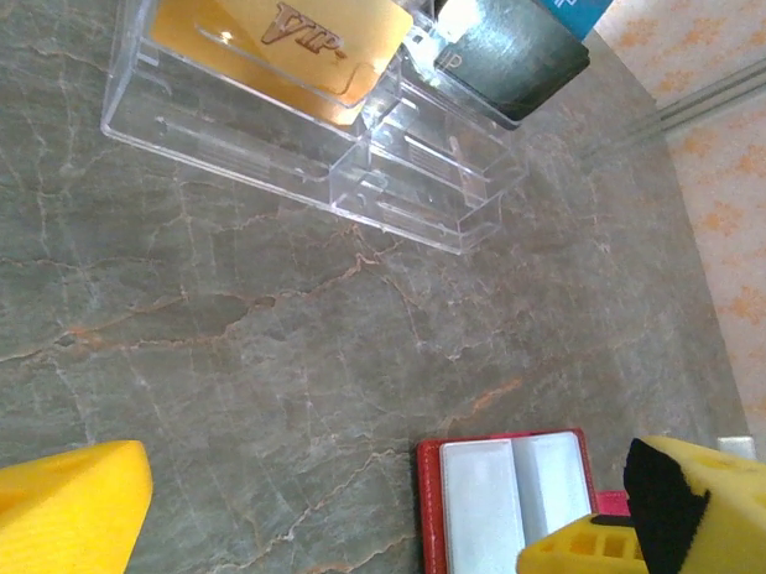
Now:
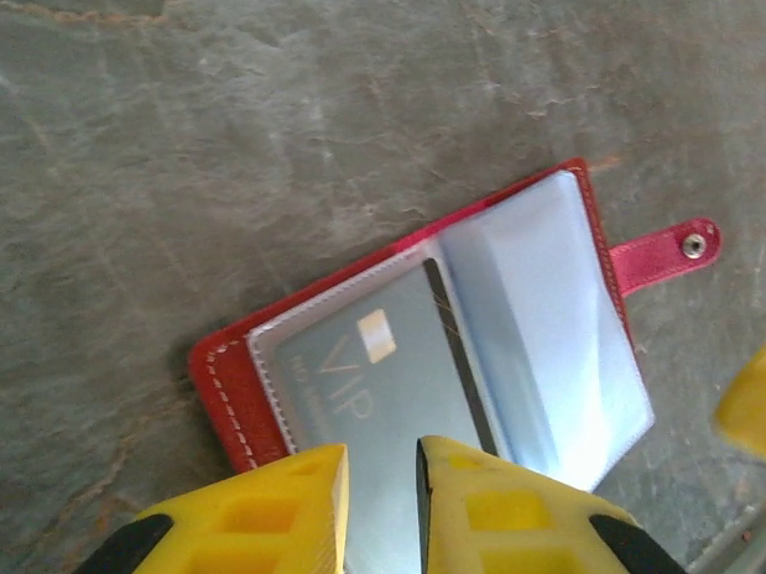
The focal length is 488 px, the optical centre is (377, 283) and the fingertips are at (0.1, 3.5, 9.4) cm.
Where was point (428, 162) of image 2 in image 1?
[374, 401]
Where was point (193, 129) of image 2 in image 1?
[234, 397]
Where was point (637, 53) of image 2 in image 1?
[534, 301]
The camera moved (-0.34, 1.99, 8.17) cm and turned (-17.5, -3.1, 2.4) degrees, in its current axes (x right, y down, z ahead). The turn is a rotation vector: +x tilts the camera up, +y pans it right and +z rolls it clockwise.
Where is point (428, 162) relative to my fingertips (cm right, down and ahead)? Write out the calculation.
In image 1: (374, 401)
Lens distortion: small
With the camera's turn undone = (374, 401) rotated by (17.5, 3.1, -2.4) degrees = (402, 249)
Disparity in y = 249 − 162 = 87 px
Pixels from centre = 249 − 283 = -34 px
Depth = (focal length × move down − pixels from centre × move ahead) / disparity = (488 × 1.99 − (-34) × 8.17) / 87 = (971.12 − (-277.78)) / 87 = 1248.9 / 87 = 14.4 cm
Right of the camera = (x − centre x) × depth / focal length = (428 − 377) × 14.4 / 488 = 1.5 cm
Down from the camera = (y − centre y) × depth / focal length = (162 − 283) × 14.4 / 488 = -3.6 cm
From the fingertips = (right, down, depth) − fingertips = (1.5, -3.6, 14.4) − (0.1, 3.5, 9.4) = (1.4, -7.1, 5.0) cm
Would the fingertips close on that exact spot? no
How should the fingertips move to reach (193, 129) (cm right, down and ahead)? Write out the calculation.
In image 1: (234, 397)
Lens distortion: small
With the camera's turn undone = (234, 397) rotated by (17.5, 3.1, -2.4) degrees = (267, 250)
Disparity in y = 250 − 129 = 121 px
Pixels from centre = 250 − 283 = -33 px
Depth = (focal length × move down − pixels from centre × move ahead) / disparity = (488 × 1.99 − (-33) × 8.17) / 121 = (971.12 − (-269.61)) / 121 = 1240.73 / 121 = 10.3 cm
Right of the camera = (x − centre x) × depth / focal length = (193 − 377) × 10.3 / 488 = -3.9 cm
Down from the camera = (y − centre y) × depth / focal length = (129 − 283) × 10.3 / 488 = -3.3 cm
From the fingertips = (right, down, depth) − fingertips = (-3.9, -3.3, 10.3) − (0.1, 3.5, 9.4) = (-4.0, -6.8, 0.9) cm
Would the fingertips close on that exact spot? no
